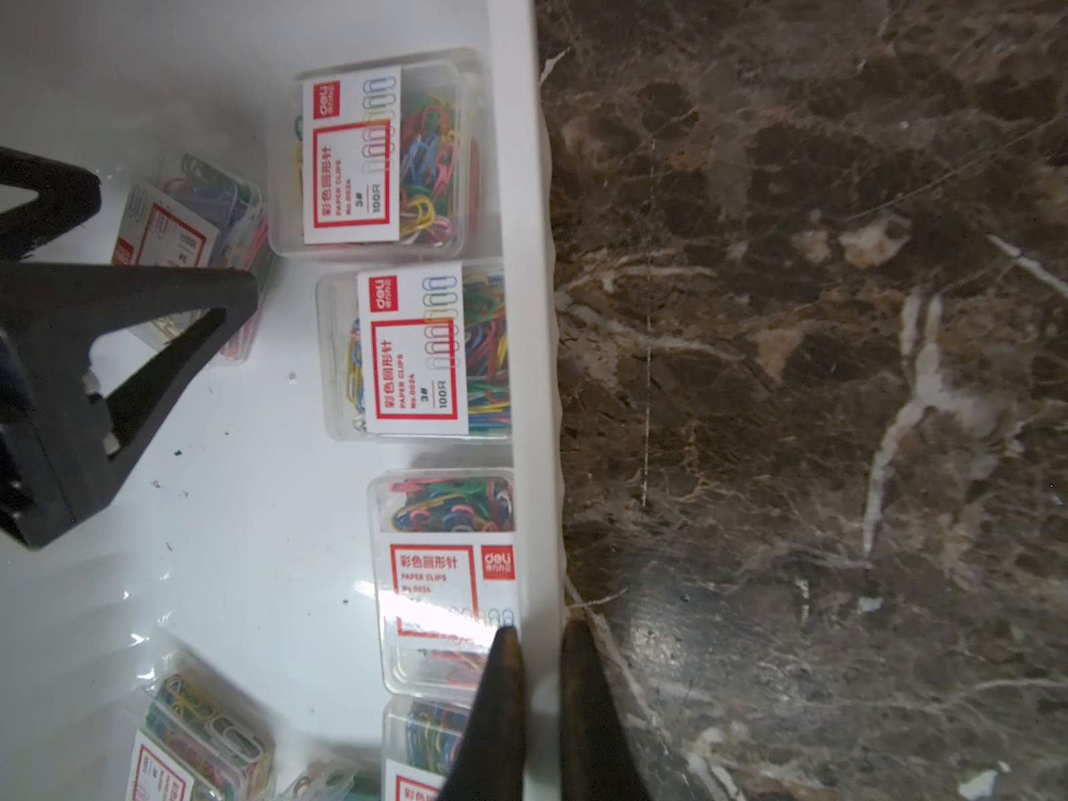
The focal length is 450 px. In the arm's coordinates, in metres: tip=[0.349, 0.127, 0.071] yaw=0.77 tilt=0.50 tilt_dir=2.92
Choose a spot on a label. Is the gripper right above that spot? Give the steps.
Label: at (351, 101)
Spot straight below the gripper: (596, 546)
Error right in the image ~ -0.068 m
Error up in the image ~ 0.130 m
Image right, in the arm's axes = (cos(yaw), sin(yaw)) = (cos(0.77), sin(0.77)) = (0.718, 0.696)
Image up, in the arm's axes = (-sin(yaw), cos(yaw)) = (-0.696, 0.718)
Move = error right * image right + error up * image up = -0.068 * (0.718, 0.696) + 0.130 * (-0.696, 0.718) = (-0.139, 0.046) m
Goal = tip + move = (0.349, 0.127) + (-0.139, 0.046) = (0.210, 0.173) m
Distance to move = sqrt((-0.139)**2 + 0.046**2) = 0.146 m
Lined up (within 0.02 m)? 0.146 >= 0.02, so no
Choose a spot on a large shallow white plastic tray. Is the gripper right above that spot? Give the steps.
Large shallow white plastic tray: at (226, 555)
Spot straight below the gripper: (596, 546)
Error right in the image ~ -0.155 m
Error up in the image ~ -0.017 m
Image right, in the arm's axes = (cos(yaw), sin(yaw)) = (cos(0.77), sin(0.77)) = (0.718, 0.696)
Image up, in the arm's axes = (-sin(yaw), cos(yaw)) = (-0.696, 0.718)
Move = error right * image right + error up * image up = -0.155 * (0.718, 0.696) + (-0.017) * (-0.696, 0.718) = (-0.099, -0.120) m
Goal = tip + move = (0.349, 0.127) + (-0.099, -0.120) = (0.250, 0.007) m
Distance to move = sqrt((-0.099)**2 + (-0.120)**2) = 0.156 m
Lined up (within 0.02 m)? 0.156 >= 0.02, so no
